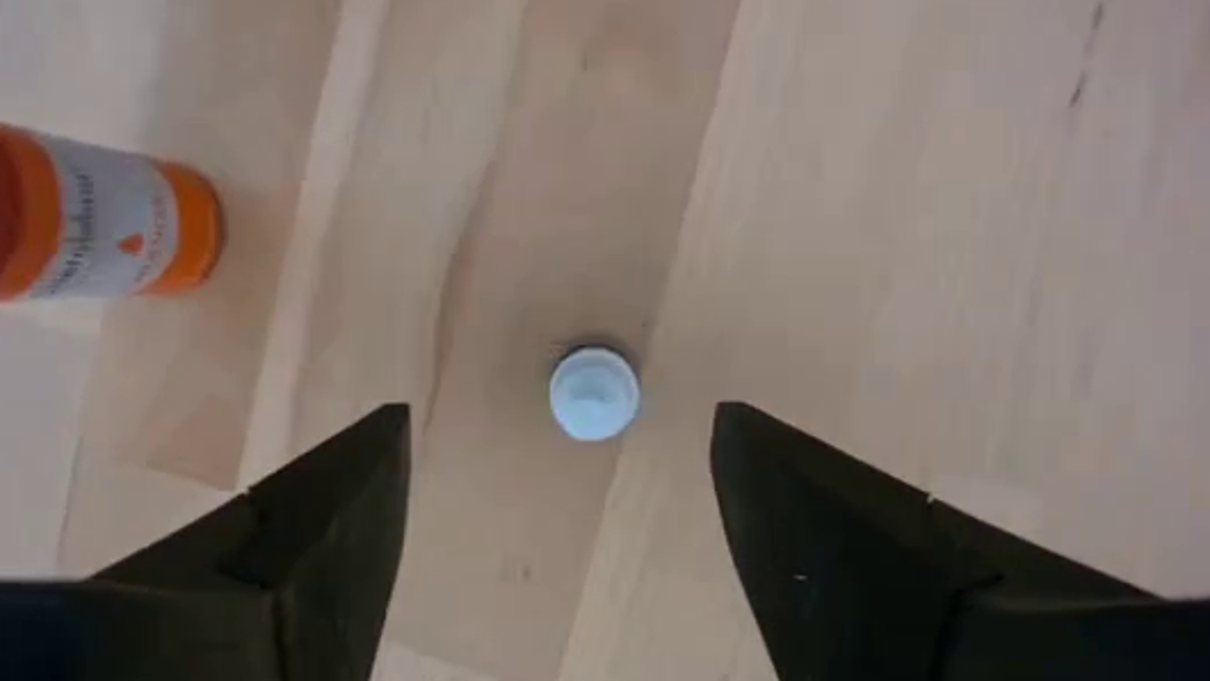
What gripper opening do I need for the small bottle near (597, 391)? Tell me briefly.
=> Somewhere near 20 millimeters.
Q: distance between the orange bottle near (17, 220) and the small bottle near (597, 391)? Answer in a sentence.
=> I get 116 millimeters.
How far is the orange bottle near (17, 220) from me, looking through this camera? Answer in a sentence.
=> The depth is 135 millimeters.
